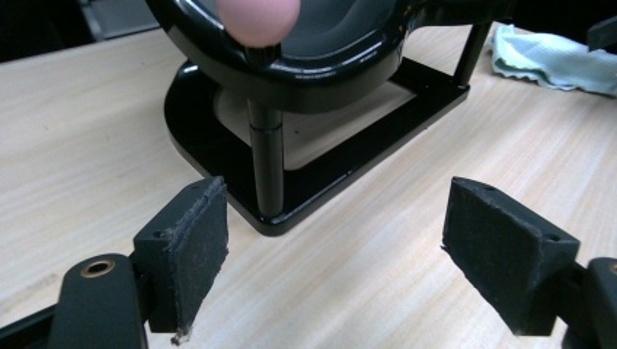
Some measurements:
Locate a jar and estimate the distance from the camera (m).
This photo doesn't show any jar.
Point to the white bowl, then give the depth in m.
I don't see a white bowl.
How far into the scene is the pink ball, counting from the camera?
roughly 0.110 m
